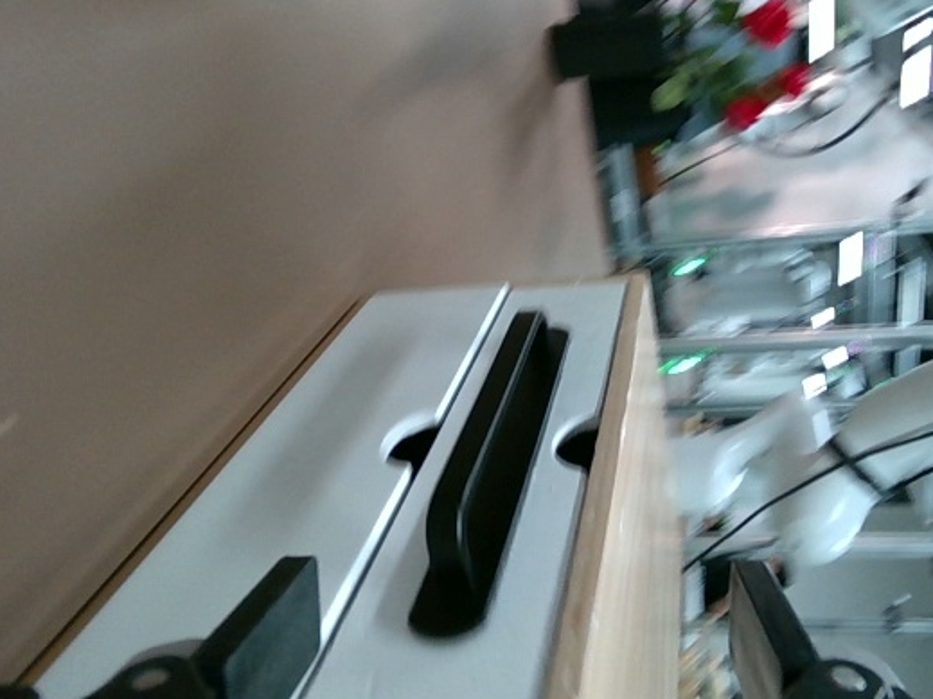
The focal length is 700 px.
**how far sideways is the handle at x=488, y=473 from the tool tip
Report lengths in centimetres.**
left: 2.4 centimetres

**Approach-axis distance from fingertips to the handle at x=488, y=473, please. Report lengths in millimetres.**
115 millimetres

